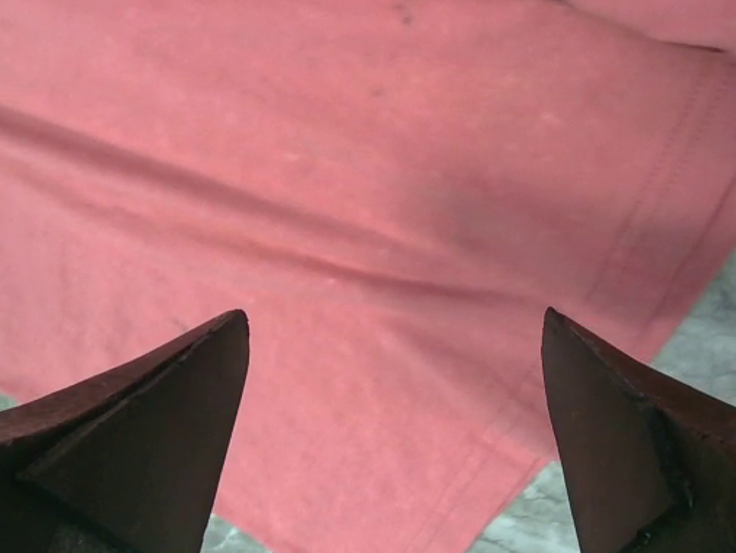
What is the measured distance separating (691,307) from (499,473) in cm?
9.9

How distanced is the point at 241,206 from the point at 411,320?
7.5 cm

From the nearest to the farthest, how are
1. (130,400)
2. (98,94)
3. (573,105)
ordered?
1. (130,400)
2. (573,105)
3. (98,94)

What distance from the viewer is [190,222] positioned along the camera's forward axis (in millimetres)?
225

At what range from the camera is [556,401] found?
0.13m

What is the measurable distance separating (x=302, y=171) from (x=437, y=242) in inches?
2.08

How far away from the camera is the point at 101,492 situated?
0.08 metres

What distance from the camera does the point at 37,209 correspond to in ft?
0.82

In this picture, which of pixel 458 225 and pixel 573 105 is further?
pixel 458 225

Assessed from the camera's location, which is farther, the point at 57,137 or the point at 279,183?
the point at 57,137

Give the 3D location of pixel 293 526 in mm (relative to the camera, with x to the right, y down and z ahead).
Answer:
(-35, 118, 279)

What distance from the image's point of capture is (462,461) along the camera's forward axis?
22.8 cm

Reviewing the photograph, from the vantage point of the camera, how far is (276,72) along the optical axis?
18.8 cm

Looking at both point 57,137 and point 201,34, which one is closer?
point 201,34

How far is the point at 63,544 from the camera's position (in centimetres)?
7.6

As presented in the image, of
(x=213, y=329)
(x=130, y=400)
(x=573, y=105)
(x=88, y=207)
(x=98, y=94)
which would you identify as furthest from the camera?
(x=88, y=207)

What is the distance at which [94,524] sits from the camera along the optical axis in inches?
3.25

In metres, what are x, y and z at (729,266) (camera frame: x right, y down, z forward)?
(0.109, -0.003, 0.163)

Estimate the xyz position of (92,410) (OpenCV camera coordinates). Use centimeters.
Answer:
(-4.0, 1.9, 8.6)

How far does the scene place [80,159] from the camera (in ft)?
0.76

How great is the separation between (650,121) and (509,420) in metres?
0.12

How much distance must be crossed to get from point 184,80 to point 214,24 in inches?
0.93

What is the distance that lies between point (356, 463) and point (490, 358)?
3.25 inches
